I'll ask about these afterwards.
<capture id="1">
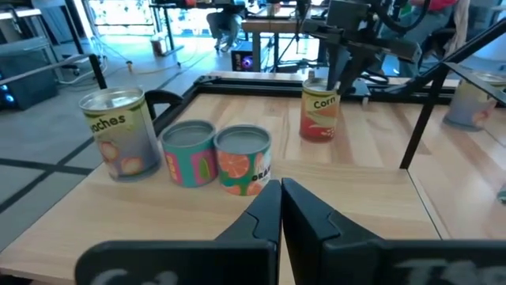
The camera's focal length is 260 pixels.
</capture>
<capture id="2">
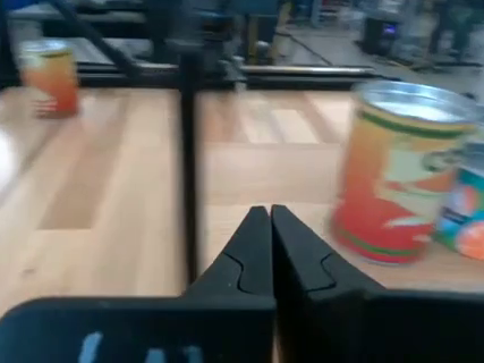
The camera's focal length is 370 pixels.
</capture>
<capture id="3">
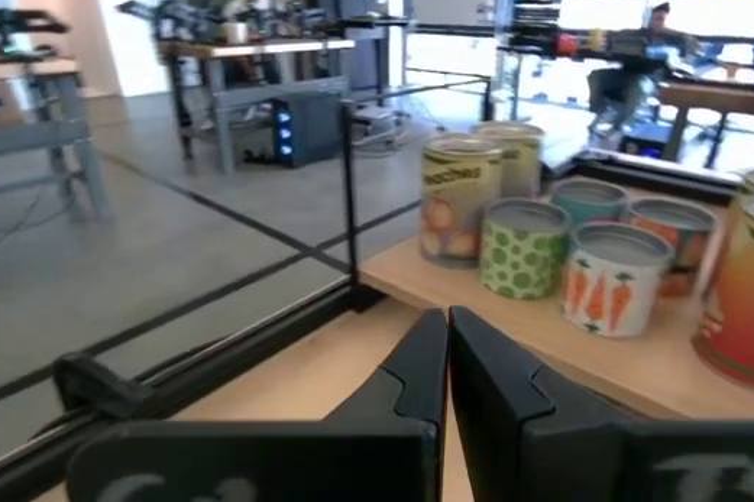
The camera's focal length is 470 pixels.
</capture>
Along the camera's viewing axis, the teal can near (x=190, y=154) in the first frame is 10.9 in out.
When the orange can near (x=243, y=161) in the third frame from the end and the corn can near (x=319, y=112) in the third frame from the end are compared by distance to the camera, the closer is the orange can.
